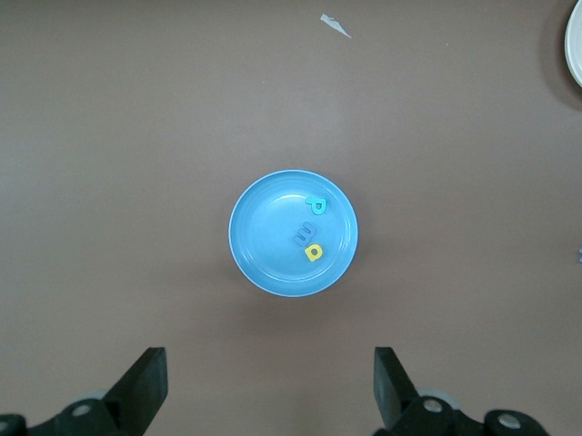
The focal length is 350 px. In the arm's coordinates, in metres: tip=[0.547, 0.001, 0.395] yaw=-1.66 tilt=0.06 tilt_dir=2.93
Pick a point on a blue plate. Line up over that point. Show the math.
Blue plate: pixel (294, 222)
Spot straight below the gripper: (289, 224)
Gap right in the picture: about 0.008 m
Gap up in the picture: about 0.003 m
Picture right, in the arm's axes = (cos(yaw), sin(yaw)) = (cos(-1.66), sin(-1.66)) = (-0.089, -0.996)
Picture up, in the arm's axes = (-sin(yaw), cos(yaw)) = (0.996, -0.089)
Move = gap right * picture right + gap up * picture up = 0.008 * (-0.089, -0.996) + 0.003 * (0.996, -0.089) = (0.002, -0.008) m
Target = tip + move = (0.547, 0.001) + (0.002, -0.008) = (0.549, -0.007) m
Distance to move = sqrt(0.002^2 + (-0.008)^2) = 0.008 m
Lined up already (within 0.02 m)? 0.008 < 0.02, so yes
